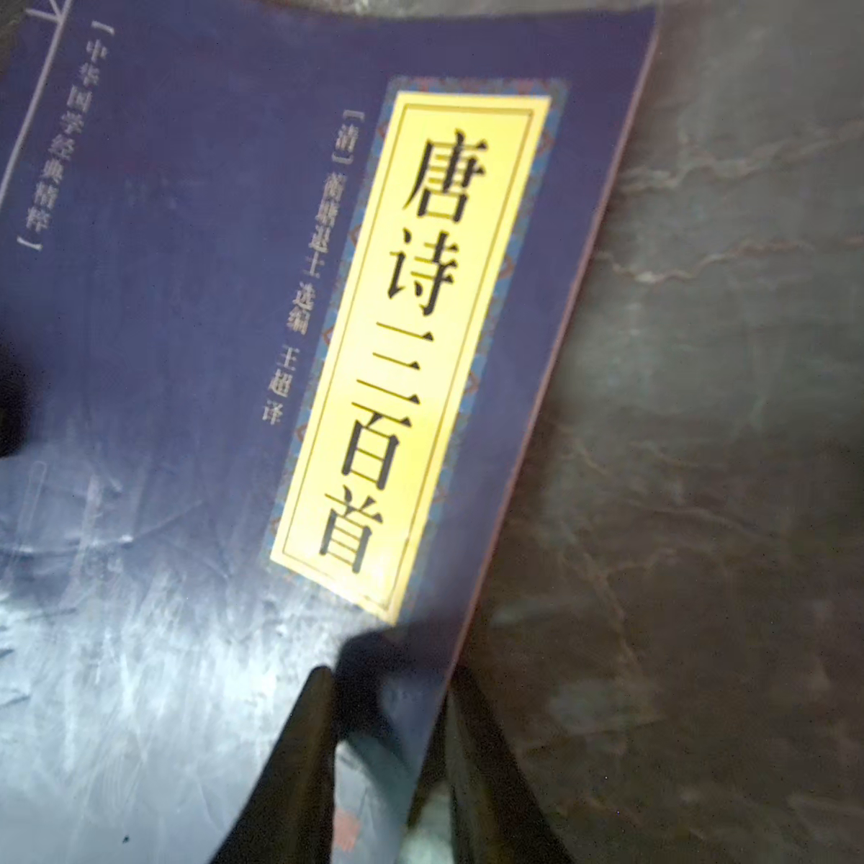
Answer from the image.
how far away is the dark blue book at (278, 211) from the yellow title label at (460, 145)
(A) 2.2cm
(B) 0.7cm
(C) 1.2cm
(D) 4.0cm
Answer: (D)
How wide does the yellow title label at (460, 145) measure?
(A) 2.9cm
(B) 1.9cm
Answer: (A)
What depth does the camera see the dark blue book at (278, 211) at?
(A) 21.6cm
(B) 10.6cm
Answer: (B)
